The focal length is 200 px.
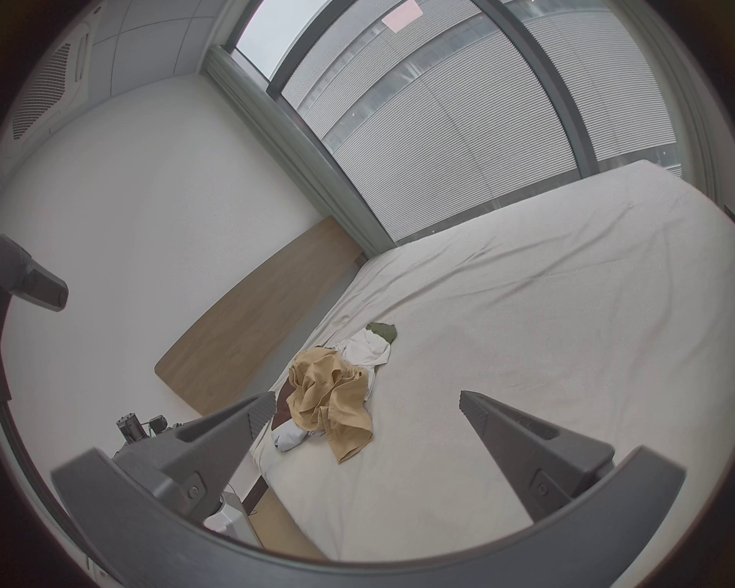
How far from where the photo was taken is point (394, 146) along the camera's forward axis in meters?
1.070

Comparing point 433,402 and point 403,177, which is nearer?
point 433,402

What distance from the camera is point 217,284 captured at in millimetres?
908

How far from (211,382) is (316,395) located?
0.675 metres

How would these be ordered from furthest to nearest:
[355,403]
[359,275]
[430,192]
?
[359,275]
[430,192]
[355,403]

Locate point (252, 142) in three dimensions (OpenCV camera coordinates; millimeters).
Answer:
(-887, -1186, 1181)

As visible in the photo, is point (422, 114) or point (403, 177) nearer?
point (422, 114)

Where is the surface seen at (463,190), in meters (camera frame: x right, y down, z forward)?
(0.588, -0.633, 1.046)

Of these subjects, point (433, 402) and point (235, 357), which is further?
point (235, 357)

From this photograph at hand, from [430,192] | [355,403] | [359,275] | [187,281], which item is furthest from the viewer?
[359,275]

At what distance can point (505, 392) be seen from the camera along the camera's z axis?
30.2 centimetres

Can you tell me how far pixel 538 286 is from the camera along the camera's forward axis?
0.412 metres

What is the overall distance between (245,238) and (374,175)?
0.945m

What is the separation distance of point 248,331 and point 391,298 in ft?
2.443

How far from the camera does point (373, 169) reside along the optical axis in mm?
1228

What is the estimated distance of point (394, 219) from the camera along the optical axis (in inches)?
54.88

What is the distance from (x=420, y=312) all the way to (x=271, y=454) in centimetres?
70.6

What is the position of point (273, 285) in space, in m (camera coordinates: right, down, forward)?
(-0.532, -0.054, 1.075)

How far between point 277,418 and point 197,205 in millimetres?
1203

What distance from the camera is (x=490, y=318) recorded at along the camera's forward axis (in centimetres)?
45.7

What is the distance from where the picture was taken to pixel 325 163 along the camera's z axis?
1195 millimetres

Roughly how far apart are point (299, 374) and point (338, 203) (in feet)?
3.894

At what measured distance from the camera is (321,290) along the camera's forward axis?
1.271m
